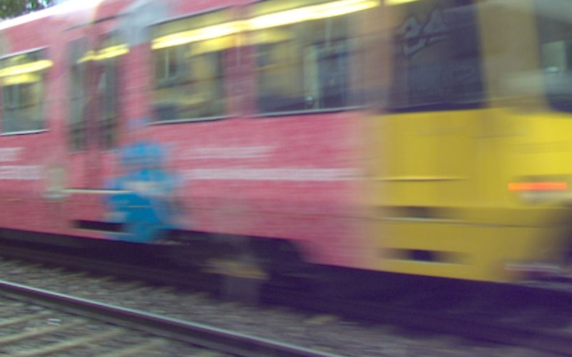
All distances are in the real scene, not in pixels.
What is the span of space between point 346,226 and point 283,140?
1050mm

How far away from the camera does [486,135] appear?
5.34 m

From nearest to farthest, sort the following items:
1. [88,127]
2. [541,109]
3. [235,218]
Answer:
[541,109], [235,218], [88,127]

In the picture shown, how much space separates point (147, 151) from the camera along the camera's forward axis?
27.7ft

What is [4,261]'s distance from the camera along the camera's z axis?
1165 centimetres

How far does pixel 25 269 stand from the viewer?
416 inches

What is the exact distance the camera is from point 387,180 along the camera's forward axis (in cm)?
599

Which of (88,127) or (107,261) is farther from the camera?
(107,261)

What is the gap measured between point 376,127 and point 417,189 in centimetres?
65

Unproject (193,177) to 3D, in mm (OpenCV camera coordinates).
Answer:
(-955, -15, 7856)

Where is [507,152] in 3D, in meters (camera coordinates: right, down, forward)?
(1.61, -0.18, 5.24)

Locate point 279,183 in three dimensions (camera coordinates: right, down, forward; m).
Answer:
(-0.05, 0.04, 6.92)

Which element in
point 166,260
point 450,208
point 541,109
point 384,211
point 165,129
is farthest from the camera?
point 166,260

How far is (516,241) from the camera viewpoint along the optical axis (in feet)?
17.1

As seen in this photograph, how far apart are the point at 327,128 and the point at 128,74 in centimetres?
318

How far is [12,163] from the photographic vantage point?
35.6ft

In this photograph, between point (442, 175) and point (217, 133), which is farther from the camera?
point (217, 133)

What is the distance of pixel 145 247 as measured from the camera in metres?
9.88

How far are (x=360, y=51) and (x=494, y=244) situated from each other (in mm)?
2726

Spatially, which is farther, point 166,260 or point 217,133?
point 166,260

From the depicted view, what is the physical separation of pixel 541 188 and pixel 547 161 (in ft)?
0.61

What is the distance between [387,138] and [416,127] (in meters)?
0.31

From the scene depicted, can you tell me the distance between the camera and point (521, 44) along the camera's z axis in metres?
5.19
